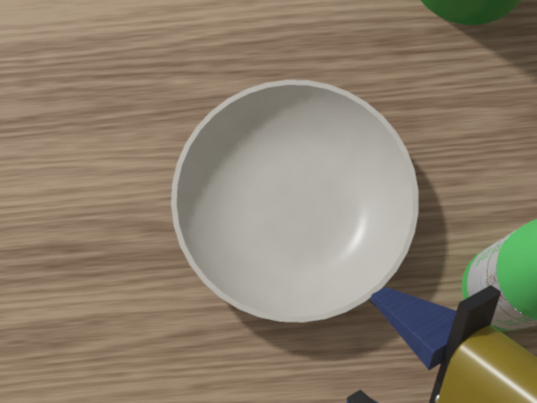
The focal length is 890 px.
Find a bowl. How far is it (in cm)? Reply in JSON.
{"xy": [294, 201], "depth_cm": 52.4}
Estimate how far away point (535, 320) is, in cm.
43.4
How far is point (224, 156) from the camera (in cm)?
52.3
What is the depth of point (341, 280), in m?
0.507
